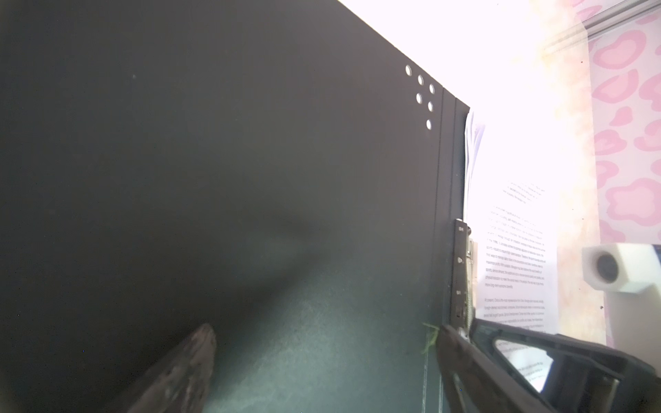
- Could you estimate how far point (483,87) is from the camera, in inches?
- About 9.5 in
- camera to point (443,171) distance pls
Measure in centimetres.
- About 19.2 cm
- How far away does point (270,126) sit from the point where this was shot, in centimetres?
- About 11.7 cm
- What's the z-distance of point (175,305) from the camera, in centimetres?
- About 9.3 cm
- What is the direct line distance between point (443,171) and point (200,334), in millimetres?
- About 193 mm
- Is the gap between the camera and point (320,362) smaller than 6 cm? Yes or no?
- No
